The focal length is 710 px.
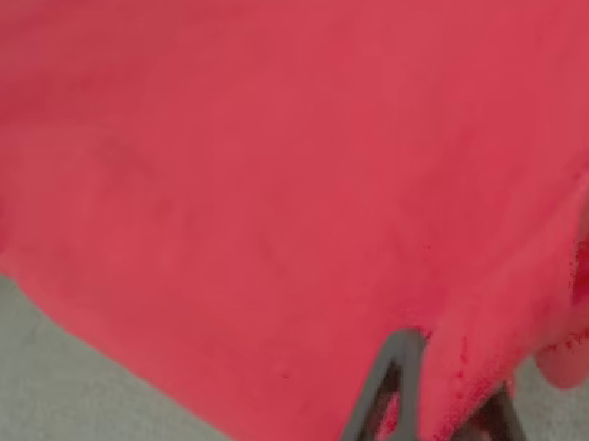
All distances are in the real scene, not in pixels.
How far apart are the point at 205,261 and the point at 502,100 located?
0.381 ft

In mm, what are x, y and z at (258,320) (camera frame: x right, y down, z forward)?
(-12, 33, 239)

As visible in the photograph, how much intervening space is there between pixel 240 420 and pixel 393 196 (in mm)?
88

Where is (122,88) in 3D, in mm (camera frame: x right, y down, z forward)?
(-66, -52, 308)

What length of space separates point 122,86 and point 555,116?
0.575 feet

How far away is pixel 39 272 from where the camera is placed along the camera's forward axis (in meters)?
0.279

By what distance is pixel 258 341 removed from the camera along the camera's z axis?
23.6 centimetres

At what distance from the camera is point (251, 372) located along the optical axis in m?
0.233

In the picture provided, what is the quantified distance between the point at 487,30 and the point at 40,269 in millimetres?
183

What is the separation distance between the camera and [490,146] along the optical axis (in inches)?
8.94

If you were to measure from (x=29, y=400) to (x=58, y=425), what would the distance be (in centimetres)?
2.1

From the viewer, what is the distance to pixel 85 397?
29.5cm

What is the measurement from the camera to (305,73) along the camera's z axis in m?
0.278

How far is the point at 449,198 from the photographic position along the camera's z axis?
0.226m

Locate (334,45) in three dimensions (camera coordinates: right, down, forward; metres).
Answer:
(0.016, -0.066, 0.278)

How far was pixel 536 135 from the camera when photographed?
220mm

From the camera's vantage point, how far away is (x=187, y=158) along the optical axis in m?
0.282
